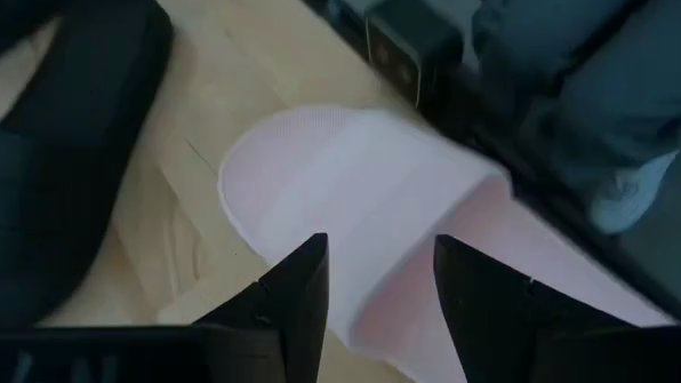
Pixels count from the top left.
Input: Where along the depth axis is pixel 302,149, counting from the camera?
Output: 18.1 cm
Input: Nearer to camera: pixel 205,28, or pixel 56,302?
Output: pixel 56,302
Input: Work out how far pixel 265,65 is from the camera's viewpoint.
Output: 26.4 cm
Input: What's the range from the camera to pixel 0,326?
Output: 22.0 cm
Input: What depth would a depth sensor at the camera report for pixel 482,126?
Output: 19.1 cm
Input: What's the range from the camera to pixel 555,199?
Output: 18.7 cm
